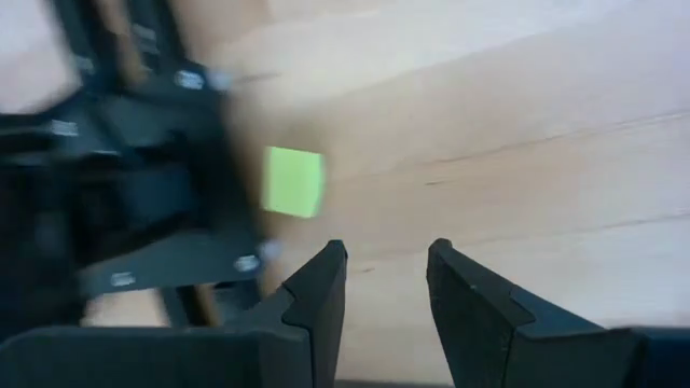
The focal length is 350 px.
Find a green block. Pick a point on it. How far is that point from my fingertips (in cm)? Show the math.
Where the fingertips would meet: pixel (380, 258), depth ≈ 11.0 cm
Green block: pixel (293, 180), depth ≈ 18.9 cm
Ahead = object depth - fingertip depth = 18.9 - 11.0 = 7.9 cm
Right of the fingertips ≈ -3.9 cm
Down from the fingertips ≈ -2.8 cm
Total distance = sqrt(ahead^2 + right^2 + down^2) = sqrt(7.9^2 + (-3.9)^2 + (-2.8)^2) = 9.2 cm
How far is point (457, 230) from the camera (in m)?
0.18
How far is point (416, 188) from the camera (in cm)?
17.9
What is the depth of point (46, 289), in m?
0.11
